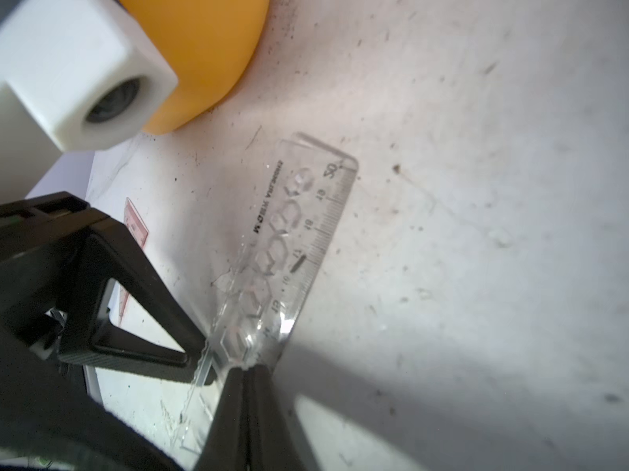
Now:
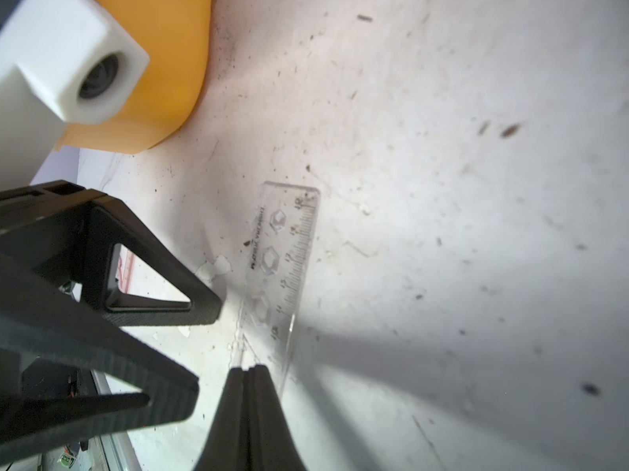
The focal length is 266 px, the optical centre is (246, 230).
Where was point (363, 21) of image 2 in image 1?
out of view
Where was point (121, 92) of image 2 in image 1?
moved
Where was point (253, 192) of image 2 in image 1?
[304, 193]
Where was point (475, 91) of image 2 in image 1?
out of view
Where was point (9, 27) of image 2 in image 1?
moved
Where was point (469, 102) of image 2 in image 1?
out of view
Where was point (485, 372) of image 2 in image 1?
out of view
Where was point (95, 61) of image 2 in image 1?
moved
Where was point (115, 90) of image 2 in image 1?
moved
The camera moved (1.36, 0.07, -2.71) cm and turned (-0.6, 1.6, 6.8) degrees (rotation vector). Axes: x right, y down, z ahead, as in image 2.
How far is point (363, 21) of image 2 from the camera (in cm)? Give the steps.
Match in image 1: out of view, so can't triangulate
Depth ≈ 8.7 cm
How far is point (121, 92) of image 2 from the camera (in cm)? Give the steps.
Match in image 1: it moved, so can't triangulate
Depth ≈ 9.8 cm
